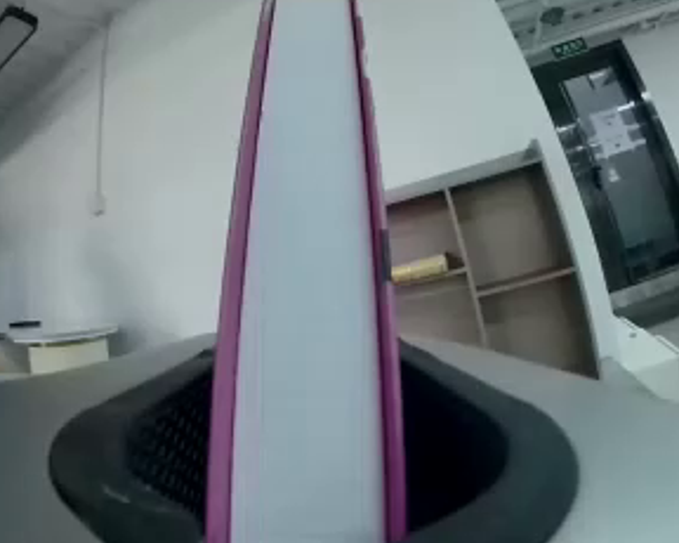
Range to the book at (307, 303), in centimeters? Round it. approx. 8 centimeters
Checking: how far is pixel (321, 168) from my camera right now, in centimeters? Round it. approx. 8 centimeters
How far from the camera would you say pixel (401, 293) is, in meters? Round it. approx. 1.08 meters
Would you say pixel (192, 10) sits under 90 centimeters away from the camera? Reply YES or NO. NO
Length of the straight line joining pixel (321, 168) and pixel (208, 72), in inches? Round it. approx. 62 inches
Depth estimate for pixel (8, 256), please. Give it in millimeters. approx. 2074 millimeters
